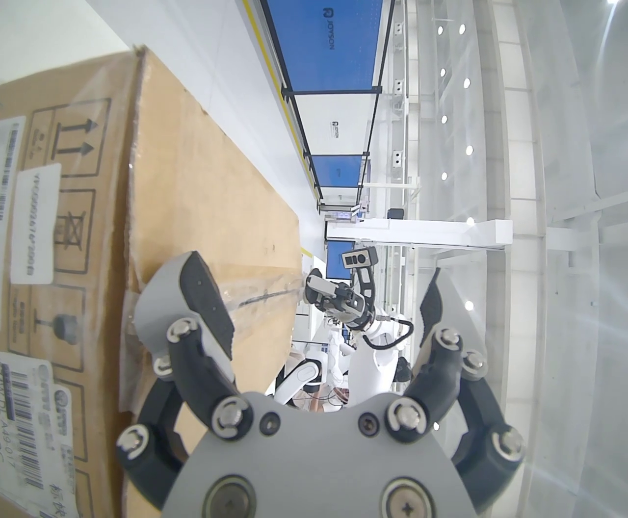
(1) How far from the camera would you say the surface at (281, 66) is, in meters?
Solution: 2.414 m
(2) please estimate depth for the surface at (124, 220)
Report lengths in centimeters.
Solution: 8.9 cm
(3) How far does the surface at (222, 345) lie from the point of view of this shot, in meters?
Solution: 0.088 m
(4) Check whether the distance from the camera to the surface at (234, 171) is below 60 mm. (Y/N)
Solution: N
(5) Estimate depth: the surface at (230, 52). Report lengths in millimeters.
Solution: 1565 mm
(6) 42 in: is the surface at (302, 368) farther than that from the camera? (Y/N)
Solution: Y
